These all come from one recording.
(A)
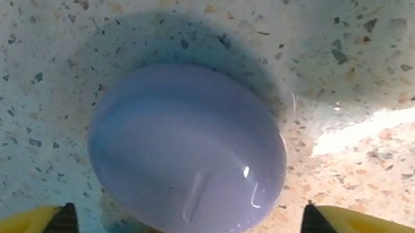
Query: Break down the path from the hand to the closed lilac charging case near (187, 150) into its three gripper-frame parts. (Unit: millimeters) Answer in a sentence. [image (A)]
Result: Go 0 mm to the left, 13 mm up and 10 mm forward.
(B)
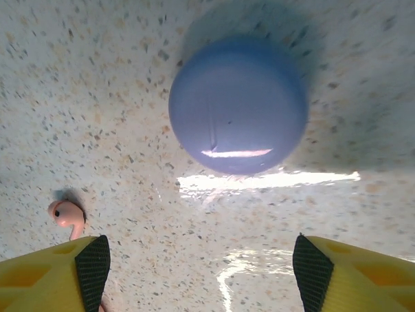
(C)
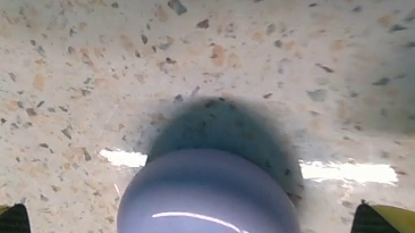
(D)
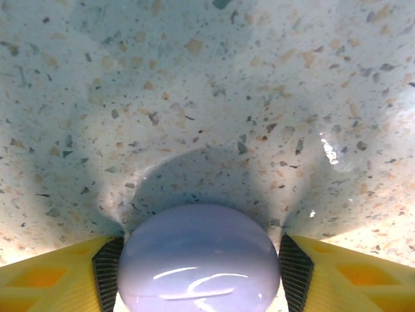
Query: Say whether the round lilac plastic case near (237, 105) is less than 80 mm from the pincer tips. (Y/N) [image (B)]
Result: Y
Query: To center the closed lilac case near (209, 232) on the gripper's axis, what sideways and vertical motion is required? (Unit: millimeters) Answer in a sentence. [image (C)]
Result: Go 5 mm to the right and 13 mm down.
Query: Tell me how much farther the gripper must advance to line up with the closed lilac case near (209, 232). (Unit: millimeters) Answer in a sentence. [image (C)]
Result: The closed lilac case near (209, 232) is 11 mm ahead.
